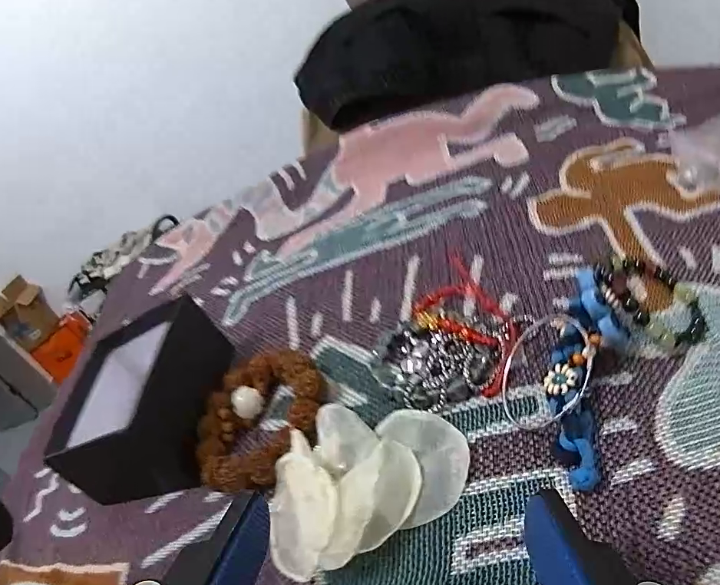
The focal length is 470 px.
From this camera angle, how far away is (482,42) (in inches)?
22.32

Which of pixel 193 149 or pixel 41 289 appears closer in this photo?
pixel 193 149

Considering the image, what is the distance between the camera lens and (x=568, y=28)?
49.6cm

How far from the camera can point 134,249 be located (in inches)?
72.02

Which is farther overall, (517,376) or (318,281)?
(318,281)

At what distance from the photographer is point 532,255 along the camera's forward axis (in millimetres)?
269

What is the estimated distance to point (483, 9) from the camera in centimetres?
55.4

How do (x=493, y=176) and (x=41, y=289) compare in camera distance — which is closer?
(x=493, y=176)

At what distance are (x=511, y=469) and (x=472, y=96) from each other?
38.0 cm

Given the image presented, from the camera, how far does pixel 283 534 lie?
19.5 centimetres

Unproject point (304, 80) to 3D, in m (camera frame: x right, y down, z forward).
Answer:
(-0.087, -0.322, 0.663)

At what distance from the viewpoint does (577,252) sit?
0.832 feet

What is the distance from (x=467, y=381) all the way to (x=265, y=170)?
174.4cm

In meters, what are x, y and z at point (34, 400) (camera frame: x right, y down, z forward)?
(-2.082, 0.571, 2.428)

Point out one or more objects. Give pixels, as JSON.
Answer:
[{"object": "brown bead bracelet", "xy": [253, 417]}]

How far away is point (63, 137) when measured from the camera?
1.69m

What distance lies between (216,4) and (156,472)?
169.0 cm

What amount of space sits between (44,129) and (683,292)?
2.25 meters
